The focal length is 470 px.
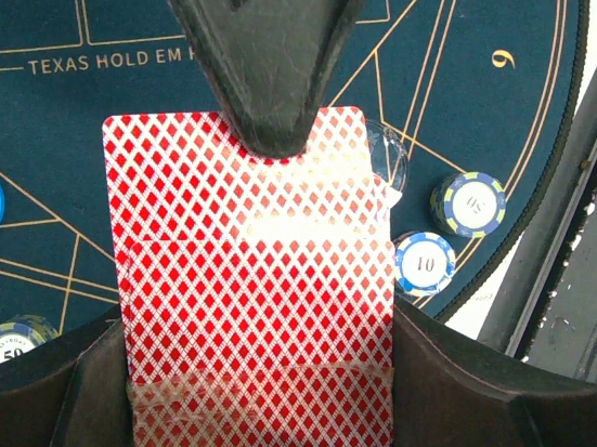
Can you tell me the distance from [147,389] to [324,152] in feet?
0.22

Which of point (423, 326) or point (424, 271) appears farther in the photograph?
point (424, 271)

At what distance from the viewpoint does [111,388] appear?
0.298 ft

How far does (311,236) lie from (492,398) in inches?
2.09

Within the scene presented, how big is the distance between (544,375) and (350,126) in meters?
0.06

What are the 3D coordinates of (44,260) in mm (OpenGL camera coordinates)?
(-154, -22, -275)

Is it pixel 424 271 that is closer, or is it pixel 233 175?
pixel 233 175

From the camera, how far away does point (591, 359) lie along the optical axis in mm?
334

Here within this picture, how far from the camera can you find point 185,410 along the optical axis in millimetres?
106

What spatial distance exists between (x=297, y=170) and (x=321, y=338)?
40 millimetres

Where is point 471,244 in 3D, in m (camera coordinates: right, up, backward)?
(0.114, -0.014, -0.311)

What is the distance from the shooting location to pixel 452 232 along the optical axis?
0.29 metres

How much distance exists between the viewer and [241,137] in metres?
0.10

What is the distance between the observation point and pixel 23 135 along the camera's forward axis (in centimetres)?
26.9

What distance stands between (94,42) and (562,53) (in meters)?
0.30

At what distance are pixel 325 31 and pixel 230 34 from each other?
0.063 feet

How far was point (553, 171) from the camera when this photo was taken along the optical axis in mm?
318

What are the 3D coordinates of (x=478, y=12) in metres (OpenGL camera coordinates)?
(0.115, 0.136, -0.305)

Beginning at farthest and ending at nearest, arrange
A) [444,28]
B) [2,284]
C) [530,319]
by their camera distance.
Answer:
[530,319] > [444,28] > [2,284]

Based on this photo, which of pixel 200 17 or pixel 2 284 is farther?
pixel 2 284

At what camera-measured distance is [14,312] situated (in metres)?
0.27

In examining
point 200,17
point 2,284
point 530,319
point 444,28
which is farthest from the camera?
point 530,319

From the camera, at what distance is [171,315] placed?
105 mm
